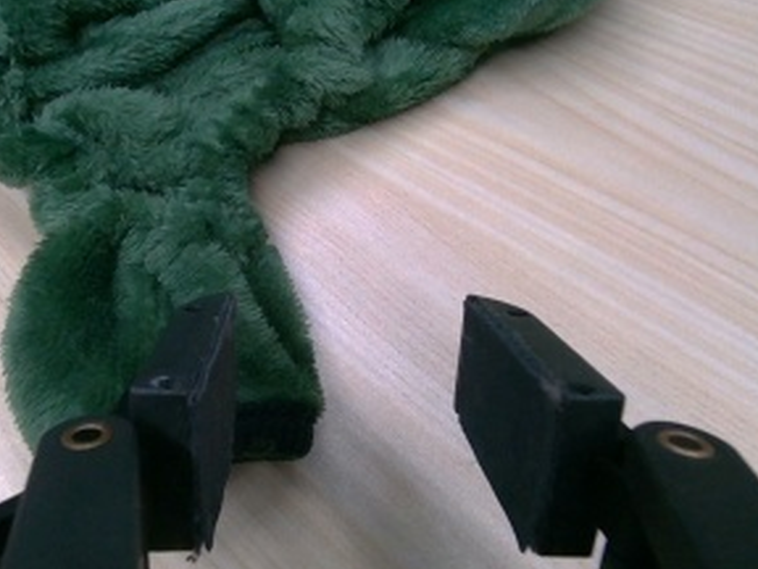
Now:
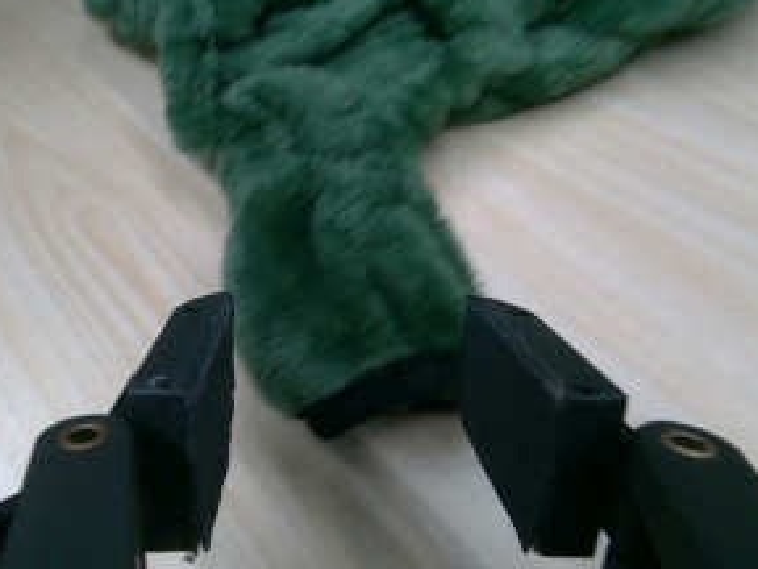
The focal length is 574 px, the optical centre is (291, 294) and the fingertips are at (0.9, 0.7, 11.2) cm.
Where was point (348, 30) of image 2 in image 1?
[183, 41]
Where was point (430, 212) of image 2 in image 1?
[245, 247]
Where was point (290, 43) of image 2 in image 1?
[108, 59]
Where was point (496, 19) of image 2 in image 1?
[333, 35]
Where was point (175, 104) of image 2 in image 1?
out of view
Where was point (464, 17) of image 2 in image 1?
[297, 32]
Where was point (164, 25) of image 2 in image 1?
out of view
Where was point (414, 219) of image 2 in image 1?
[224, 258]
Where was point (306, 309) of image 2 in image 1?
[95, 371]
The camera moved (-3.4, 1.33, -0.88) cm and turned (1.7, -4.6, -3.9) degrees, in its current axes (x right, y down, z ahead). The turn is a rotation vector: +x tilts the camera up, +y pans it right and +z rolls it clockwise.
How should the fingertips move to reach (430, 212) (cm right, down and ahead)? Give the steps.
In image 1: (245, 247)
Lens distortion: small
With the camera's turn undone = (245, 247) rotated by (-1.7, 4.6, 3.9) degrees = (294, 263)
Shift in x = 294 - 430 = -136 px
Pixels from centre = 294 - 291 = 3 px
Depth = (focal length × move right - pixels from centre × move ahead) / shift = (574 × (-3.4) - 3 × (-0.88)) / (-136) = (-1951.6 - (-2.64)) / (-136) = -1948.96 / (-136) = 14.3 cm
Right of the camera = (x - centre x) × depth / focal length = (430 - 291) × 14.3 / 574 = 3.5 cm
Down from the camera = (y - centre y) × depth / focal length = (212 - 294) × 14.3 / 574 = -2.0 cm
Offset = (right, down, depth) - fingertips = (3.5, -2.0, 14.3) - (0.9, 0.7, 11.2) = (2.6, -2.7, 3.1) cm
Between the fingers? no
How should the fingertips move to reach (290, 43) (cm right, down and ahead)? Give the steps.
In image 1: (108, 59)
Lens distortion: small
With the camera's turn undone = (108, 59) rotated by (-1.7, 4.6, 3.9) degrees = (175, 73)
Shift in x = 175 - 290 = -115 px
Pixels from centre = 175 - 291 = -116 px
Depth = (focal length × move right - pixels from centre × move ahead) / shift = (574 × (-3.4) - (-116) × (-0.88)) / (-115) = (-1951.6 - 102.08) / (-115) = -2053.68 / (-115) = 17.9 cm
Right of the camera = (x - centre x) × depth / focal length = (290 - 291) × 17.9 / 574 = 0.0 cm
Down from the camera = (y - centre y) × depth / focal length = (43 - 294) × 17.9 / 574 = -7.8 cm
Offset = (right, down, depth) - fingertips = (0.0, -7.8, 17.9) - (0.9, 0.7, 11.2) = (-0.9, -8.5, 6.7) cm
Between the fingers? no
